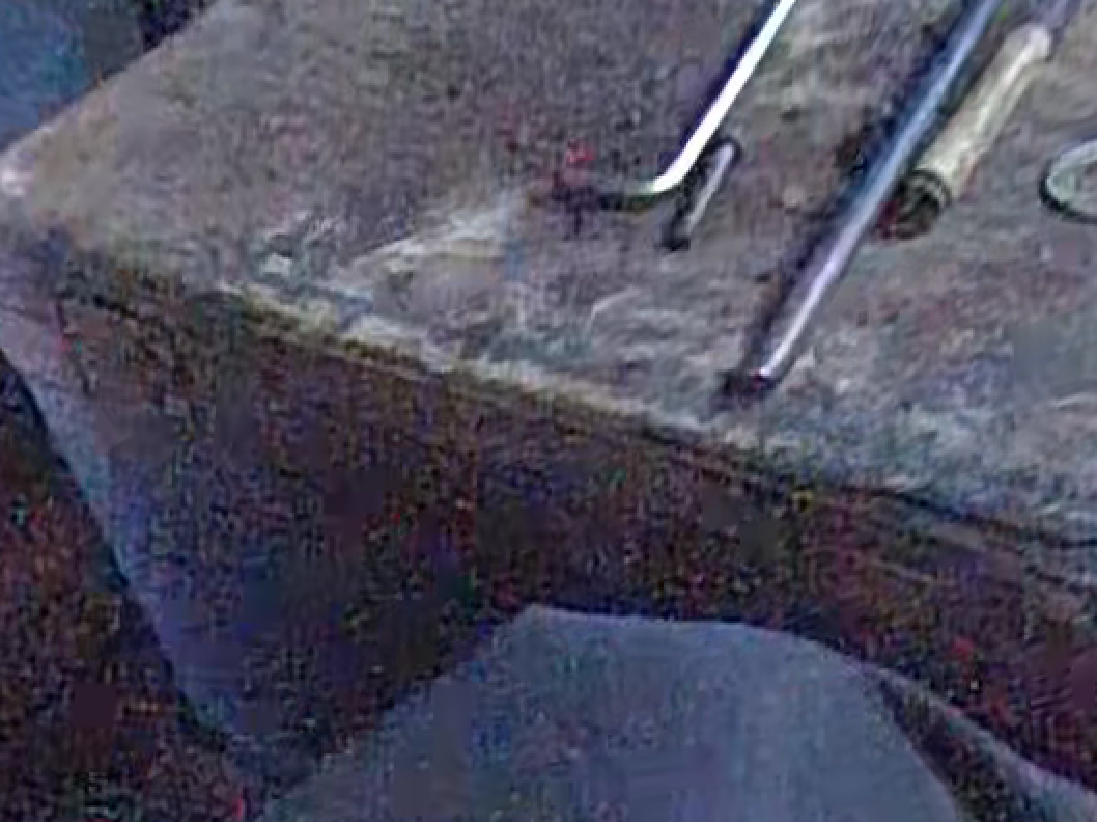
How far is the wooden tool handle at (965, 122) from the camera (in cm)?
51.8
